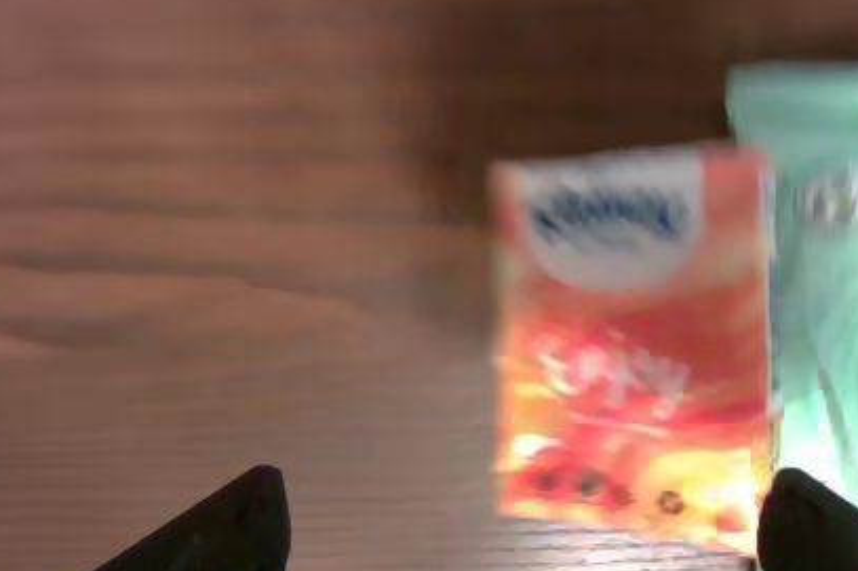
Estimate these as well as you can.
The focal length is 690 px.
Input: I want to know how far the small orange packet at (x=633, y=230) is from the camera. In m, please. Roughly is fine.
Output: 0.13 m
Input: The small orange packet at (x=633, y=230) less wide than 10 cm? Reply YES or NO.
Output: YES
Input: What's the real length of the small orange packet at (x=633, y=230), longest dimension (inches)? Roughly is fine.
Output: 3 in
